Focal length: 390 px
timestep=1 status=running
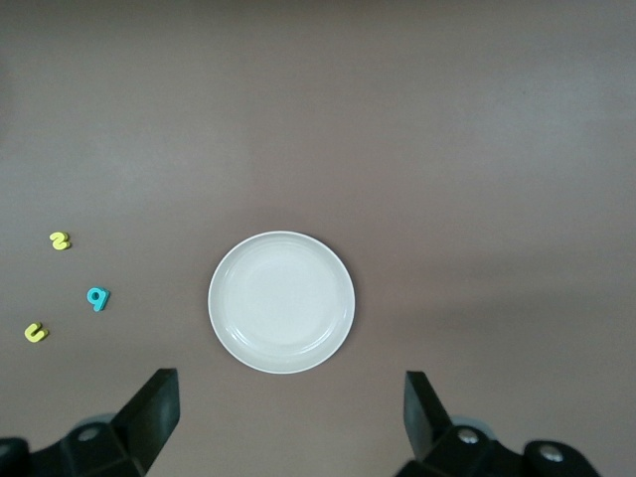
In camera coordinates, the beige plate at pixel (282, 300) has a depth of 54 cm.
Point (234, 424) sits 57 cm from the camera.
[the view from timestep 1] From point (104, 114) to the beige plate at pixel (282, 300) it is 35 cm.
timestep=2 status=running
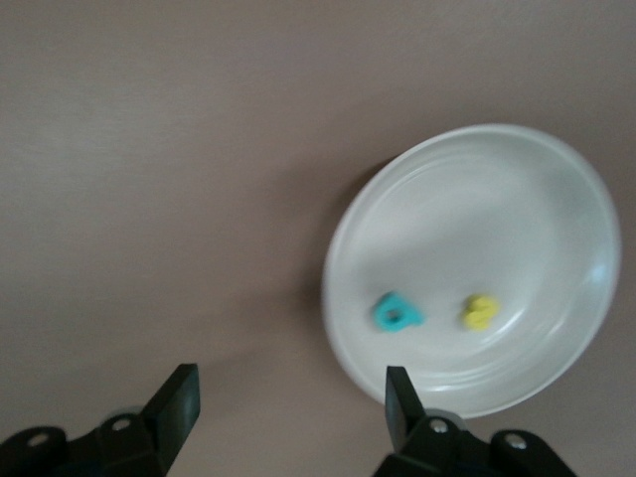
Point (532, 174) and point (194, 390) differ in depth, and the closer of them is point (194, 390).
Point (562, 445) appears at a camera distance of 32 cm.
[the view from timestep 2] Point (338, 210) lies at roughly 25 cm from the camera.
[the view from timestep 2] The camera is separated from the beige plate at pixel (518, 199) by 26 cm.
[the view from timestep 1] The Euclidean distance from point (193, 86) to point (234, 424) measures 48 cm.
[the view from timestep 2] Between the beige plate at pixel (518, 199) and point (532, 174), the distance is 2 cm.
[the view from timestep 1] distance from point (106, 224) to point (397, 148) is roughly 42 cm
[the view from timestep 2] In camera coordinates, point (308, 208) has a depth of 25 cm.
